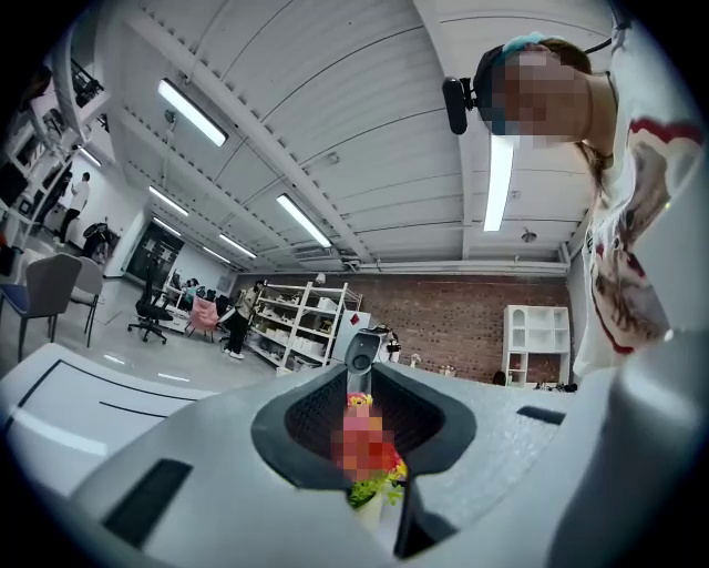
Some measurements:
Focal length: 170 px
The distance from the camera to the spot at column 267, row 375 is 2.8 metres.
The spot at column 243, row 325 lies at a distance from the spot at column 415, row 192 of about 4.0 metres.
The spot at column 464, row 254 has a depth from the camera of 2.6 metres.
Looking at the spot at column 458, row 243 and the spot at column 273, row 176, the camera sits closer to the spot at column 273, row 176.
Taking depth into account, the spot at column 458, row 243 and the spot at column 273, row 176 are 3.3 metres apart.
